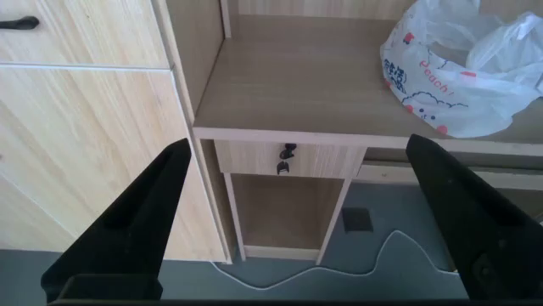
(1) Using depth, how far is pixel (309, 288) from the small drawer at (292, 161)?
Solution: 0.642 m
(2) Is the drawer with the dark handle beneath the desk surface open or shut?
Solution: The drawer is shut.
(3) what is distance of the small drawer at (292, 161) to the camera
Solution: 0.568 m
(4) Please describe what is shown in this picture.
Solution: The picture shows a light wooden furniture unit with a cabinet, a desk surface holding a printed white plastic bag, a drawer above an open compartment, and a white cable on a grey floor, with two black gripper fingers in the foreground.
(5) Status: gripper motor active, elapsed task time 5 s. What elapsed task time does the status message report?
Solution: The reported elapsed task time is 5 s.
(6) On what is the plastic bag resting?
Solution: The plastic bag is resting on the wooden desk surface.
